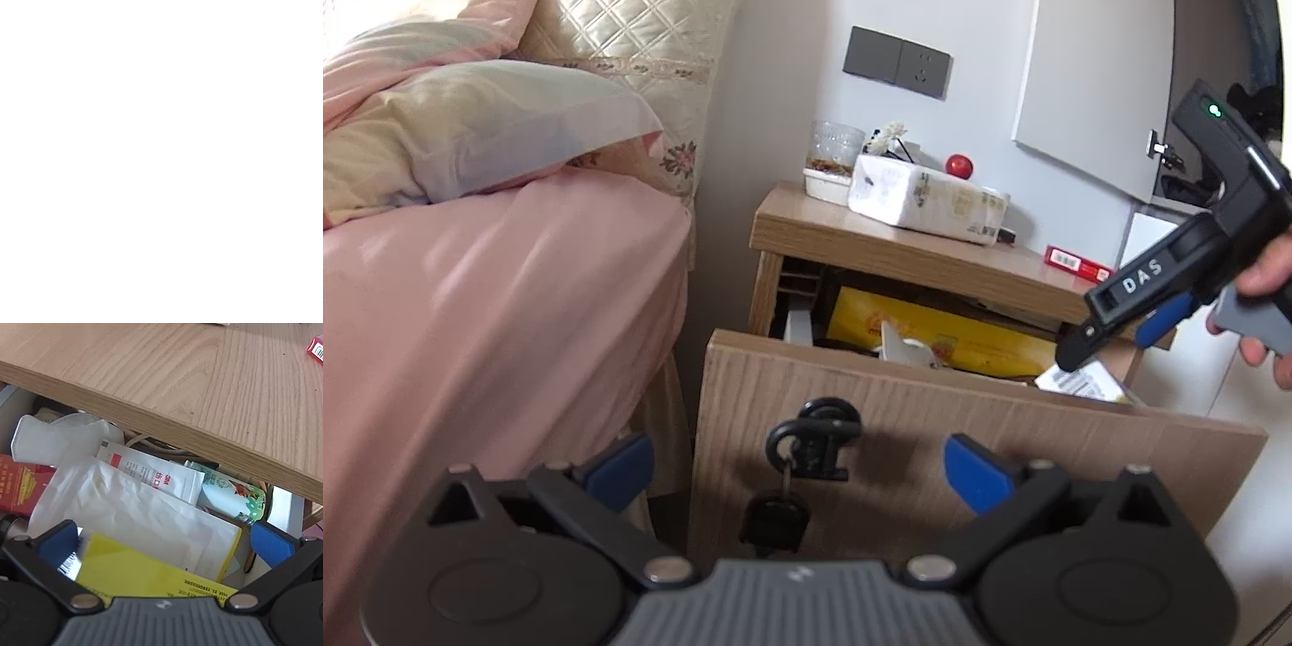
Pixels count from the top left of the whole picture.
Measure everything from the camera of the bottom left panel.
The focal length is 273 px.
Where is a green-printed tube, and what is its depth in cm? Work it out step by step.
Location: (233, 495)
Edges: (215, 511), (229, 477)
Size in pixels = sqrt((229 - 215)**2 + (511 - 477)**2) = 37 px
True size ~ 3.7 cm
Distance = focal length * true size / size in pixels = 273 * 3.7 / 37 = 27.3 cm
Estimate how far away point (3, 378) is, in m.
0.18
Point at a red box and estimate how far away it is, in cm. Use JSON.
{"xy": [14, 487], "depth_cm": 23.2}
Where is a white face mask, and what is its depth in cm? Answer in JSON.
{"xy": [58, 440], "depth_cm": 22.6}
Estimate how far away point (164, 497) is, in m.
0.25
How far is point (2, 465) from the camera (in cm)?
23.3
